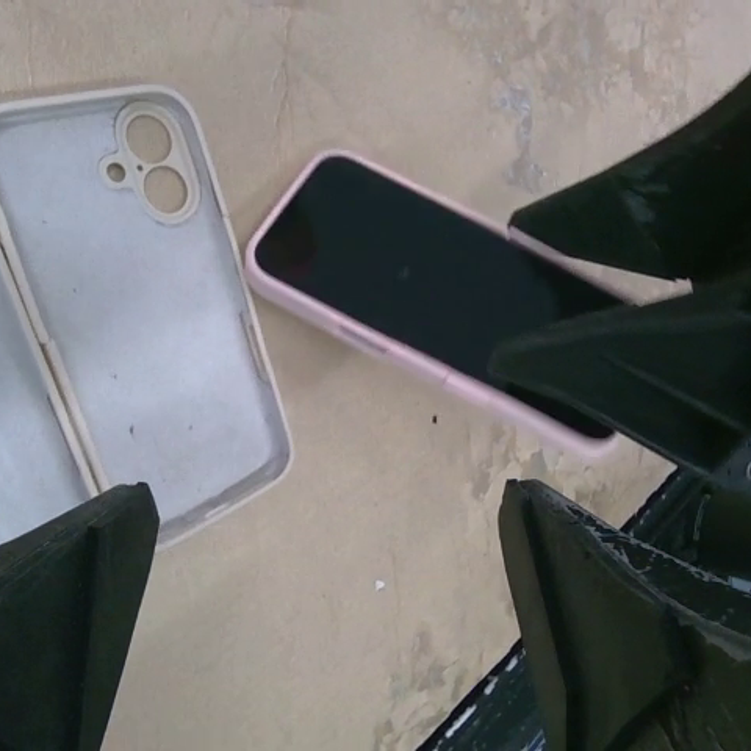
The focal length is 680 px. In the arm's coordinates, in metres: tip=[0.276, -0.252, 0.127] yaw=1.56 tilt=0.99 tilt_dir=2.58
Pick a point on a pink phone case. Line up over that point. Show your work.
Pink phone case: pixel (329, 319)
Spot straight below the gripper: (138, 443)
Offset right in the image ≈ 0.057 m
Offset up in the image ≈ 0.044 m
Image right, in the arm's axes = (cos(yaw), sin(yaw)) = (cos(1.56), sin(1.56)) = (0.011, 1.000)
Image up, in the arm's axes = (-sin(yaw), cos(yaw)) = (-1.000, 0.011)
Move = offset right × image right + offset up × image up = 0.057 × (0.011, 1.000) + 0.044 × (-1.000, 0.011) = (-0.043, 0.057) m
New position = tip + move = (0.276, -0.252) + (-0.043, 0.057) = (0.233, -0.195) m
Length of the move = √((-0.043)² + 0.057²) = 0.071 m
Lined up before moving (within 0.02 m)? 0.071 ≥ 0.02, so no
